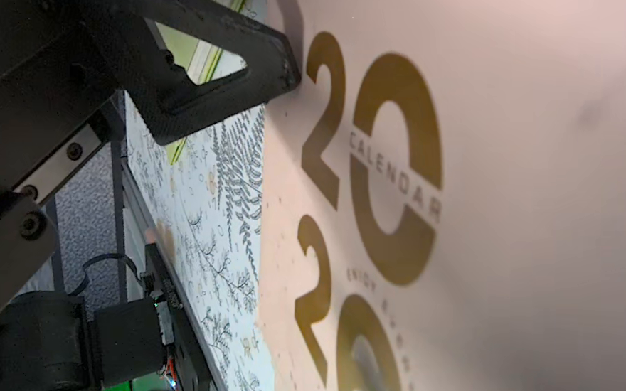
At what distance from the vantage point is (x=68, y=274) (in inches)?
28.83

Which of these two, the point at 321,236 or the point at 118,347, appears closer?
the point at 321,236

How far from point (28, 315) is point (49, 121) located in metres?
0.301

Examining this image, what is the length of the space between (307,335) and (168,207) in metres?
0.292

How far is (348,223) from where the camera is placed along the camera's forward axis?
13.7 cm

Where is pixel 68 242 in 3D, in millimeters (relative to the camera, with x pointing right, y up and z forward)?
(-348, -58, 713)

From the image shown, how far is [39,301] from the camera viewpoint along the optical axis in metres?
0.415

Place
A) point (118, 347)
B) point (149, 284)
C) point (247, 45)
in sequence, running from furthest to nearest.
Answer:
point (149, 284)
point (118, 347)
point (247, 45)

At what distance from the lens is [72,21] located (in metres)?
0.157

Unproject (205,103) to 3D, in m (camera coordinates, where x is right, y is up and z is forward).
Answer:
(-0.036, 0.030, 0.162)

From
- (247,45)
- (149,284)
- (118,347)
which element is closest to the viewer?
(247,45)

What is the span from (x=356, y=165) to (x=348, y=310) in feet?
0.139

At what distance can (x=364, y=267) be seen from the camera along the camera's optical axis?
0.435ft

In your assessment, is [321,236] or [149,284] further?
[149,284]

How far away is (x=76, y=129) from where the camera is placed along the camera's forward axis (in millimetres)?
165

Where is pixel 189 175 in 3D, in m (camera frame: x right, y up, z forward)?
(-0.089, 0.015, 0.354)

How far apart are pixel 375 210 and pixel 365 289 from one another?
0.023 m

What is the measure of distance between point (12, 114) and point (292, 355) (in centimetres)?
12.5

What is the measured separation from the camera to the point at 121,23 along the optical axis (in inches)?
6.07

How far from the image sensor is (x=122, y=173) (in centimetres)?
68.3

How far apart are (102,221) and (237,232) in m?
0.518

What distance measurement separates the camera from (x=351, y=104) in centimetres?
12.6
